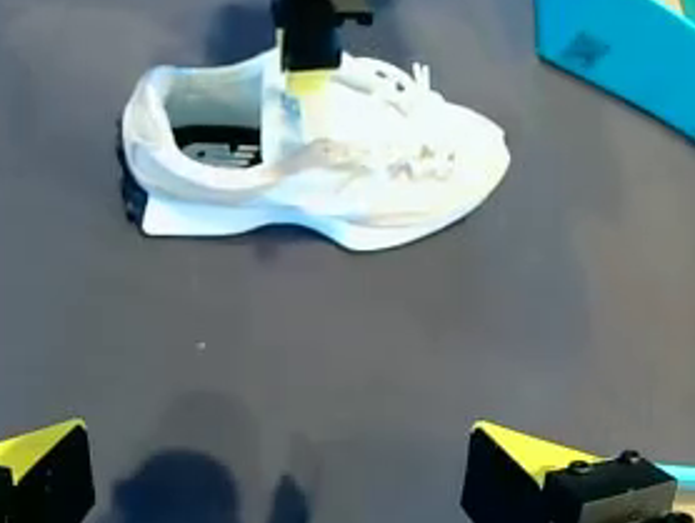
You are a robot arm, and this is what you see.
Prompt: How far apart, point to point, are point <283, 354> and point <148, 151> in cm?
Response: 16.5

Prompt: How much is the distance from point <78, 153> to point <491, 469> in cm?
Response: 37.6

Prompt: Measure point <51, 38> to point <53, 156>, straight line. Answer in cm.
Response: 12.9

